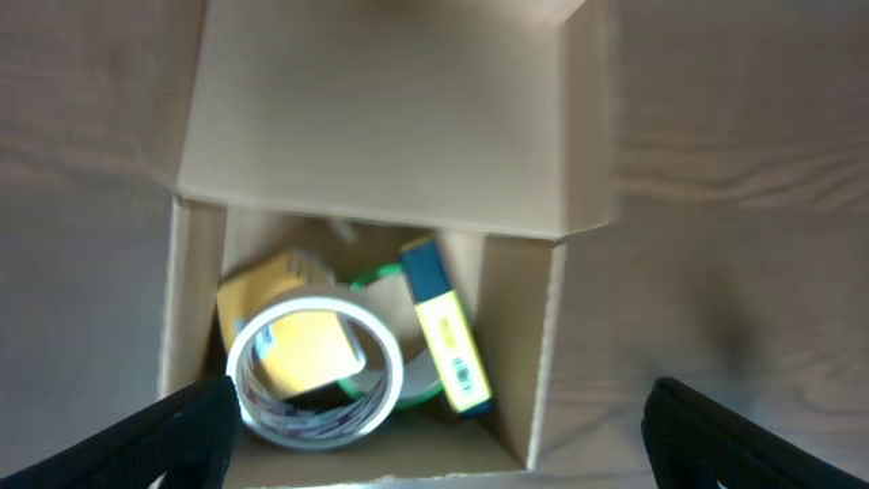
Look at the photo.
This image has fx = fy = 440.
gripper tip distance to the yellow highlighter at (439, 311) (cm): 15.6
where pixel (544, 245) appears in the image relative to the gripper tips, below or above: above
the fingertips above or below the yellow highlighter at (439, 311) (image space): below
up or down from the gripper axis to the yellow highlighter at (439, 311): down
